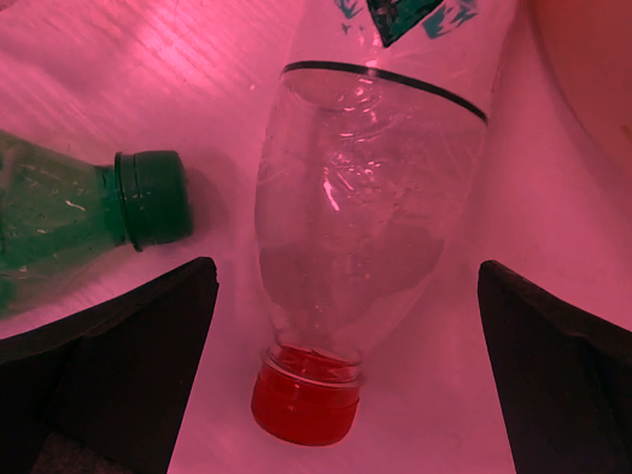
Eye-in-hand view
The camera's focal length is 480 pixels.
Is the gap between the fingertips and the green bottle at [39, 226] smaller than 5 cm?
no
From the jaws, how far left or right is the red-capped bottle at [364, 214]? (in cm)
right: 0.6 cm
